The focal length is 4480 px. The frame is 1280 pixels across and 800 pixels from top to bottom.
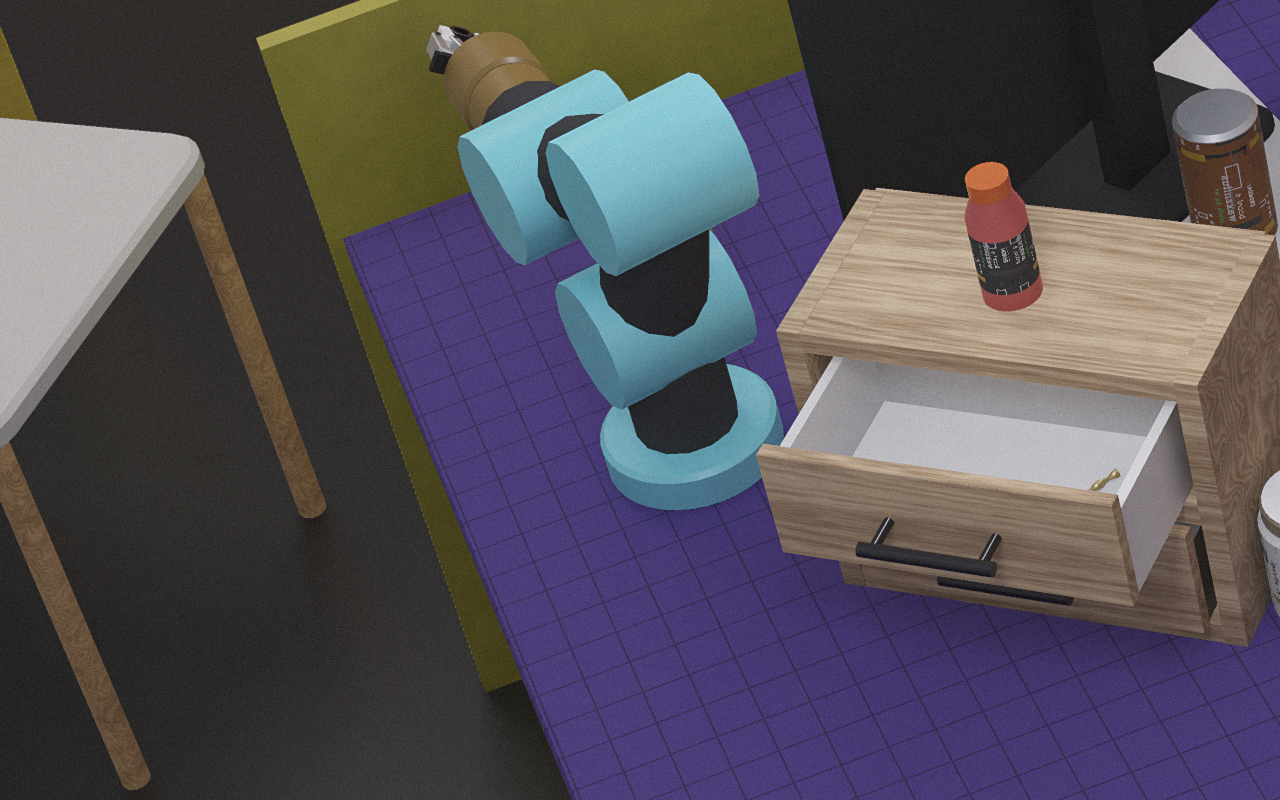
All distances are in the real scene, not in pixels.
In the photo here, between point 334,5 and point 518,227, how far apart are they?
1953mm

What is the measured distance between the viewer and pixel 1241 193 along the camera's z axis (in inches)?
135.59

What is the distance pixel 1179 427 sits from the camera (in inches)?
120.82

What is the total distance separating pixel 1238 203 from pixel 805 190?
0.398 meters

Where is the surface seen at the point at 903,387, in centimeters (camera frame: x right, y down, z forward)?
(19.0, -0.9, 322.7)

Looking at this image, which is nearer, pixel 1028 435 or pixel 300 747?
pixel 1028 435

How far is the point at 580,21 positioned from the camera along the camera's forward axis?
150.62 inches

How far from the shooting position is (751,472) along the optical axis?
3404 mm

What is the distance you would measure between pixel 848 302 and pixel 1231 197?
42.7 centimetres

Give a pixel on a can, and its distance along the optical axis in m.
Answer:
(1224, 161), 3.422 m

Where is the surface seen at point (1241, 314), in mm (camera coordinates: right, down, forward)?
(412, -58, 3068)

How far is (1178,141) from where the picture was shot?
343.5 cm

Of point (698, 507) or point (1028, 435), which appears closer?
point (1028, 435)

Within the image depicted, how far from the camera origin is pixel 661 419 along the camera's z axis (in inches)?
133.41

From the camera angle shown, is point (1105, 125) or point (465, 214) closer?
point (1105, 125)

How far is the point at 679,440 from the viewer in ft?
11.155

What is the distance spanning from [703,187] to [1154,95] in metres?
0.546

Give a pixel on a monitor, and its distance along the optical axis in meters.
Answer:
(1003,97), 3.446 meters

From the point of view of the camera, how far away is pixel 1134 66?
3515 mm
